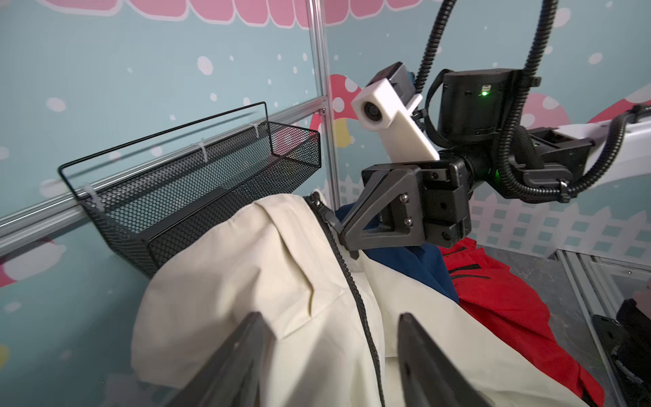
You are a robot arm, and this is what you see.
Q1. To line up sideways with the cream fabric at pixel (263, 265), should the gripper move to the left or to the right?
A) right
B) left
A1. B

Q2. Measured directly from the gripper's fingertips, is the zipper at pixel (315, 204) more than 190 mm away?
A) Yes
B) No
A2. B

